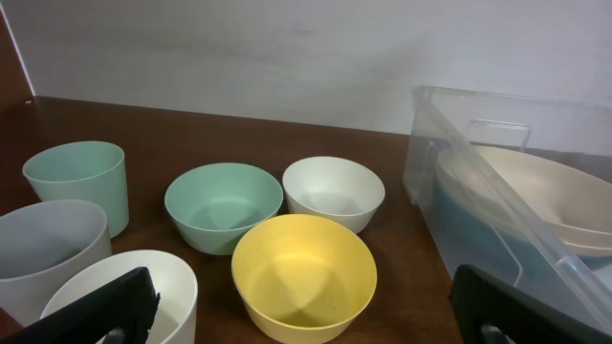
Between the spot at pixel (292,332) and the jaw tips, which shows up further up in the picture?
The jaw tips are further up in the picture.
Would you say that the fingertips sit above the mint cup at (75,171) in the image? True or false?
False.
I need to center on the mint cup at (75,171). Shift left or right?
Left, I think.
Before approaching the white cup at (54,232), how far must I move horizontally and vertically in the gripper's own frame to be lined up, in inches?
To line the gripper up with the white cup at (54,232) in its own frame, it should move 7.7 in to the left and 2.9 in down.
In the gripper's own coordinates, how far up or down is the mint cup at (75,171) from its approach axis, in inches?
The up/down offset of the mint cup at (75,171) from the tool axis, in the gripper frame, is 2.5 in down.
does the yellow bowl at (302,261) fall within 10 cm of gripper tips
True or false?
False.
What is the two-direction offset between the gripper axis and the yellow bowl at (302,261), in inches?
You'd move 0.2 in to the left and 5.6 in down.
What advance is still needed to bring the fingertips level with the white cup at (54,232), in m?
Roughly 0.123 m ahead of the tips.
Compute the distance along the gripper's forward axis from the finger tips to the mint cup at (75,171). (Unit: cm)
Still 20.9 cm.
